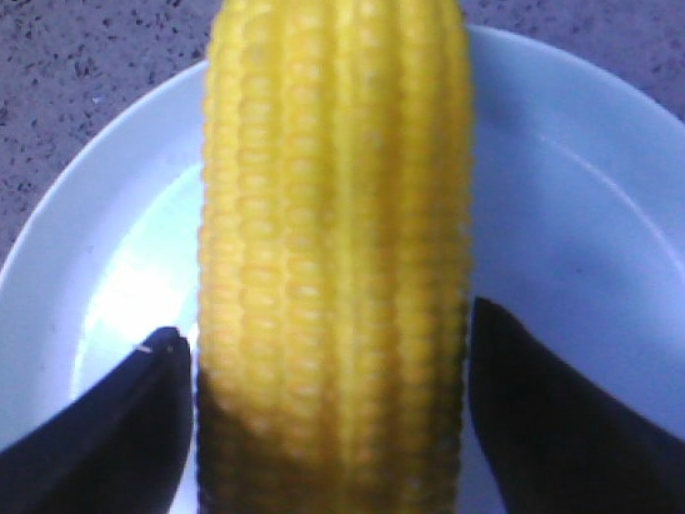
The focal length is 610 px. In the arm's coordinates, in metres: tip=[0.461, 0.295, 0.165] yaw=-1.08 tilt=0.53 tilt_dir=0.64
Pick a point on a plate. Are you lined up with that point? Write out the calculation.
Plate: pixel (599, 198)
Going straight down, the gripper lands at: (338, 368)
Error right in the image ≈ 0.060 m
Error up in the image ≈ 0.036 m
Image right, in the arm's axes = (cos(yaw), sin(yaw)) = (cos(-1.08), sin(-1.08)) = (0.471, -0.882)
Image up, in the arm's axes = (-sin(yaw), cos(yaw)) = (0.882, 0.471)
Move = error right × image right + error up × image up = 0.060 × (0.471, -0.882) + 0.036 × (0.882, 0.471) = (0.060, -0.036) m
New position = tip + move = (0.461, 0.295) + (0.060, -0.036) = (0.521, 0.259) m
Distance to move = √(0.060² + (-0.036)²) = 0.070 m
Lined up (within 0.02 m)? 0.070 ≥ 0.02, so no
